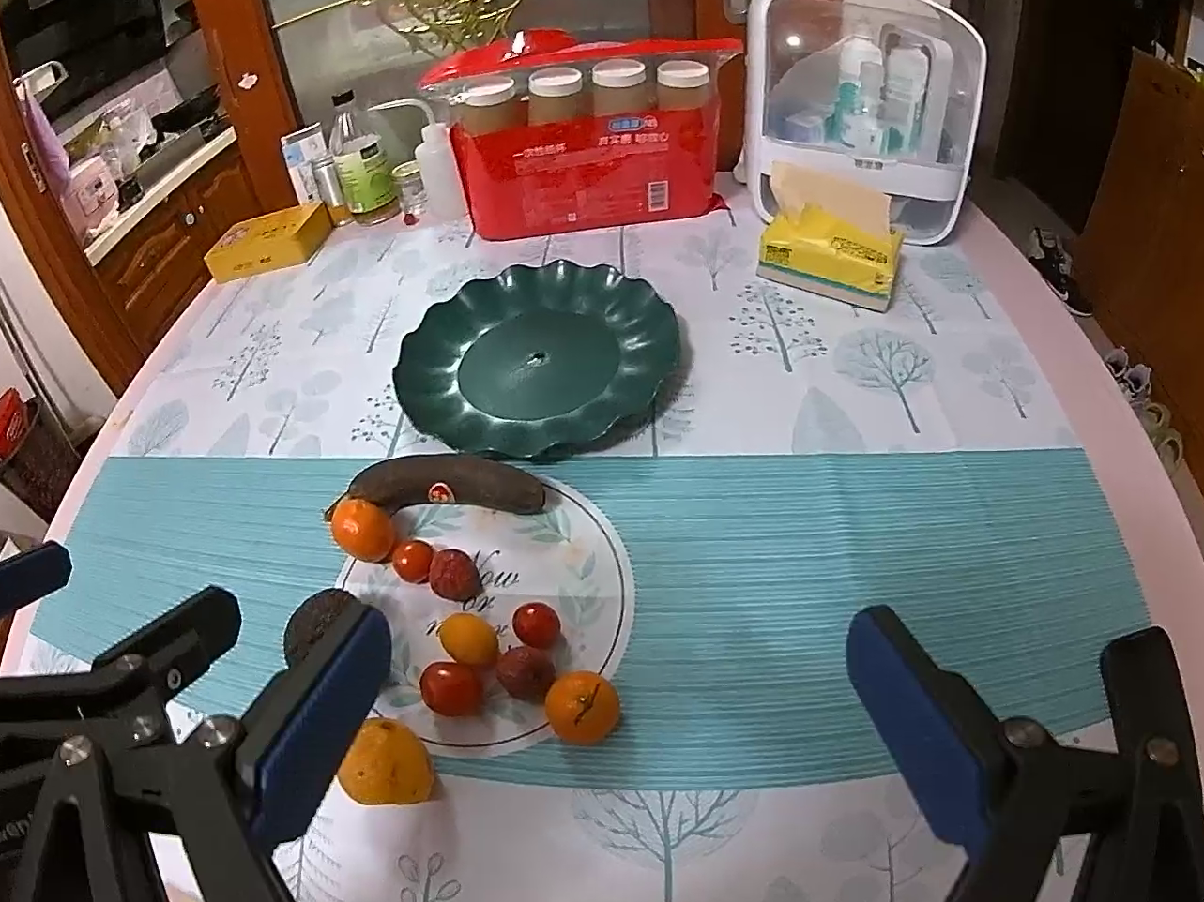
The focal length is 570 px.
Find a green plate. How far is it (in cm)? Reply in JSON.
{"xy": [535, 356], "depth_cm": 48.5}
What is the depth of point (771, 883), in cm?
22.6
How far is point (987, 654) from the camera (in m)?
0.29
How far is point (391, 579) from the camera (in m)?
0.36
